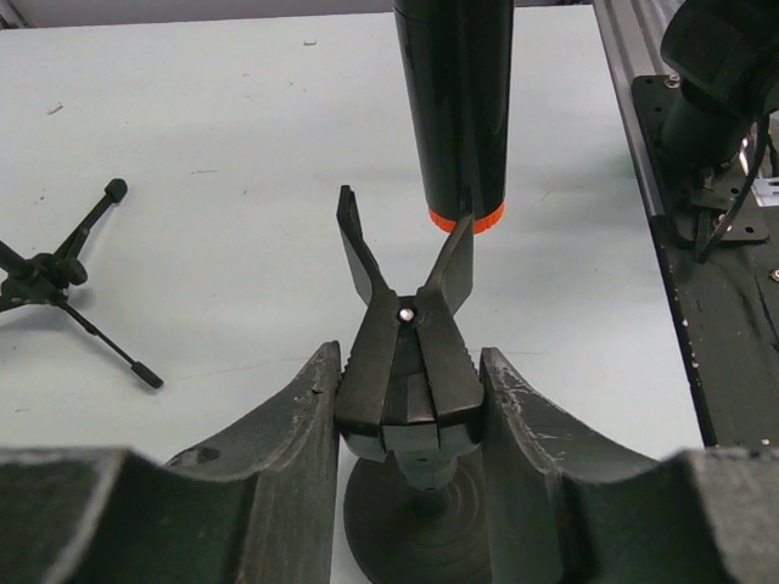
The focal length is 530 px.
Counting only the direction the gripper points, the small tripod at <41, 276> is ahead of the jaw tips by 17.0 cm.
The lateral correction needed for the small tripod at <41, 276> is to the left.
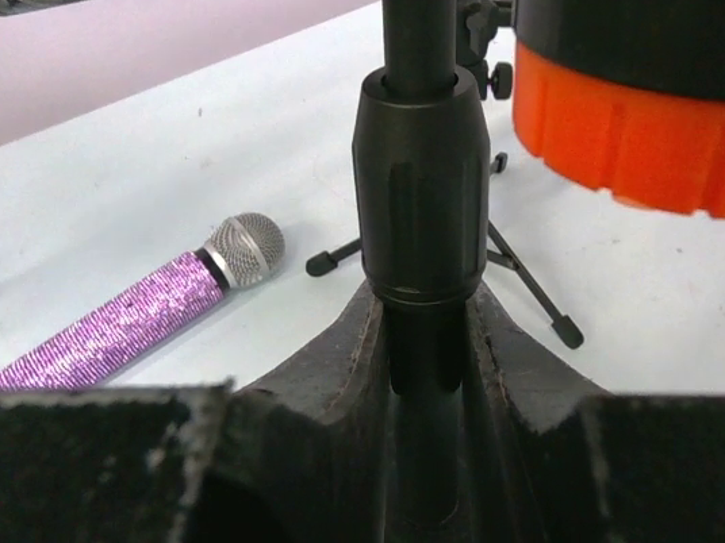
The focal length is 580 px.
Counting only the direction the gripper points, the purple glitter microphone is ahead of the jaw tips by 11.6 cm.
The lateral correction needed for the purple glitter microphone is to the left.
